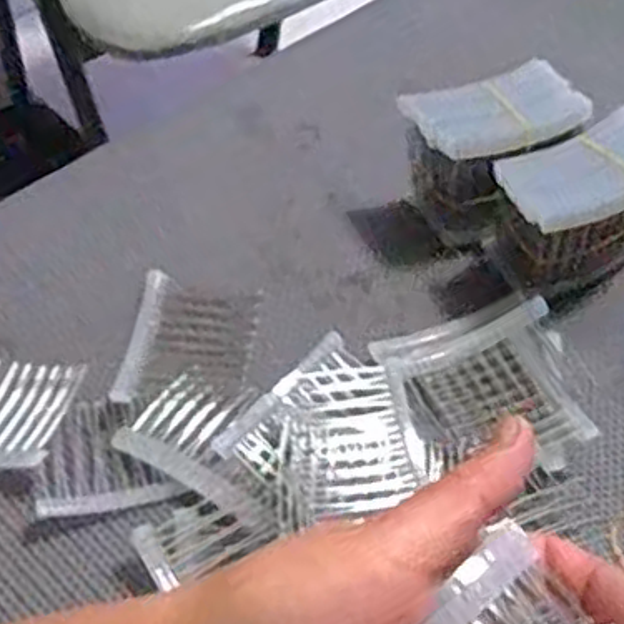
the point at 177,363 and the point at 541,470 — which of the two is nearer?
the point at 541,470

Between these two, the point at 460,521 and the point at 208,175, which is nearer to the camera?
the point at 460,521

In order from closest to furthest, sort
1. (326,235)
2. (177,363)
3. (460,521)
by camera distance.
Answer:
(460,521), (177,363), (326,235)

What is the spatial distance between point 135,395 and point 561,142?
18.5cm

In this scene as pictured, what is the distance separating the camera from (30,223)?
0.414 meters

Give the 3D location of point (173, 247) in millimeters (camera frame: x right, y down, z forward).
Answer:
(-55, -26, 403)

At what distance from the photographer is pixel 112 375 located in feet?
1.181

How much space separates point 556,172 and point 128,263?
0.171 metres

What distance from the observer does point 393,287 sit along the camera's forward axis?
15.45 inches

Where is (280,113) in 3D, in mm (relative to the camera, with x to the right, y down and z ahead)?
(-14, -93, 461)

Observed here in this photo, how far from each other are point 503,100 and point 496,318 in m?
0.087

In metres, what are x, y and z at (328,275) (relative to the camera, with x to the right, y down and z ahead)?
(0.007, -0.015, 0.396)

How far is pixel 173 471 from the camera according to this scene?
13.31 inches

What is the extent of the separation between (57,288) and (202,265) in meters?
0.056

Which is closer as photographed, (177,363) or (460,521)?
(460,521)

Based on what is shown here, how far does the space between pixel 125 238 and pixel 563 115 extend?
0.598ft

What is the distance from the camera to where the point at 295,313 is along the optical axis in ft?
1.251

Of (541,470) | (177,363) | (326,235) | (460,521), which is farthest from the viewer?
(326,235)

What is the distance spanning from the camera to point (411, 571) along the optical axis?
0.771 ft

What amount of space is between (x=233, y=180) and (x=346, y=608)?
239 millimetres

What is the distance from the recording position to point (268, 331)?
375 millimetres

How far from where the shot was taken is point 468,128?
0.372 metres

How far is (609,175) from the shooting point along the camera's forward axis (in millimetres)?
358
